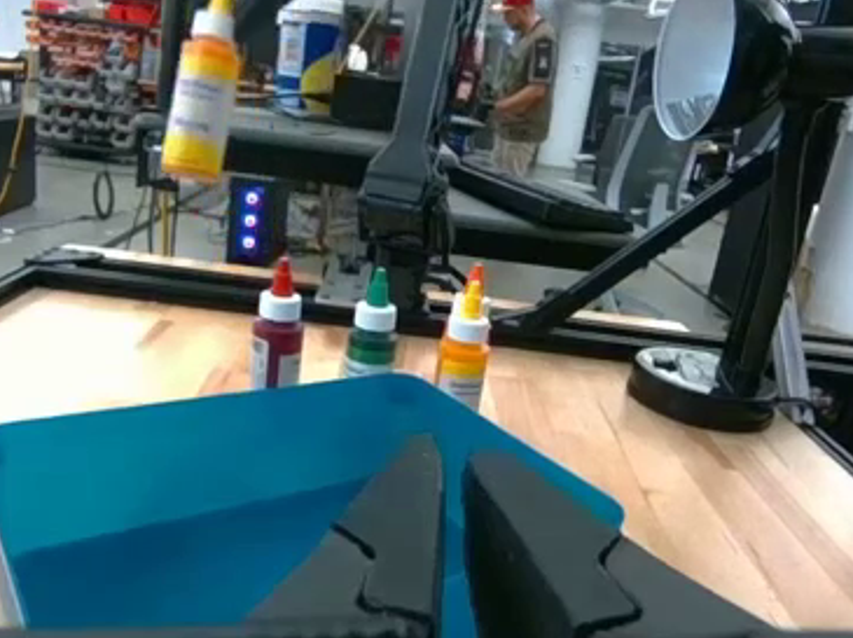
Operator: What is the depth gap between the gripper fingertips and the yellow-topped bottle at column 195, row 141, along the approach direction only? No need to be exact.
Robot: approx. 35 cm
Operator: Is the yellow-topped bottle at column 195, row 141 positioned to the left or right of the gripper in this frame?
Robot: left
